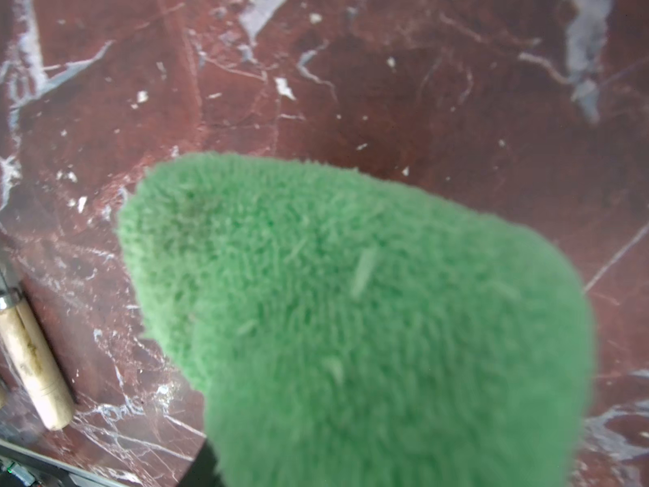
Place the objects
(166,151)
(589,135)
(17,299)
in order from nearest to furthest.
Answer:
1. (589,135)
2. (166,151)
3. (17,299)

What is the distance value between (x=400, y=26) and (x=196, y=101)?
7.9 centimetres

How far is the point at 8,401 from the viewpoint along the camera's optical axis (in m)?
0.294

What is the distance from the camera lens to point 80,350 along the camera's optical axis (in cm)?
20.6

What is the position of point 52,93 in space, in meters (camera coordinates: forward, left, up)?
(0.118, 0.134, 0.069)

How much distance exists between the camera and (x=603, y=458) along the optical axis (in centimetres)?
13.7

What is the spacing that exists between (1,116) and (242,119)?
5.86 inches

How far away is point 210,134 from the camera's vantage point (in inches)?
4.38

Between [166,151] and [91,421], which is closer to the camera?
[166,151]

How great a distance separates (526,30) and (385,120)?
4.1 cm

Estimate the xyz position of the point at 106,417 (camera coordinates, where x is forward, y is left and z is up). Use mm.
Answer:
(243, 212, -157)

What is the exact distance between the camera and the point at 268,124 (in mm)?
106

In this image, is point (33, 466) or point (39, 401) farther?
point (33, 466)

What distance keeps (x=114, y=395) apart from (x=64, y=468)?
0.843 ft

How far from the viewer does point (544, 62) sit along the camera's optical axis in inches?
3.35

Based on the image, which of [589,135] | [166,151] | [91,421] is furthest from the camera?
[91,421]

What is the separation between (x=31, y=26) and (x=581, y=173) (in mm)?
224

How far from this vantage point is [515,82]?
0.088 metres

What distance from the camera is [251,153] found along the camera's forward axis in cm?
11.2

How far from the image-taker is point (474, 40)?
0.085 m

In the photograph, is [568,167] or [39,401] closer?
[568,167]

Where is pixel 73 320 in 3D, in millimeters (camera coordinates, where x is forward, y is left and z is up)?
(191, 196, -56)

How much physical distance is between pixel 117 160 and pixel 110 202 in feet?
0.084
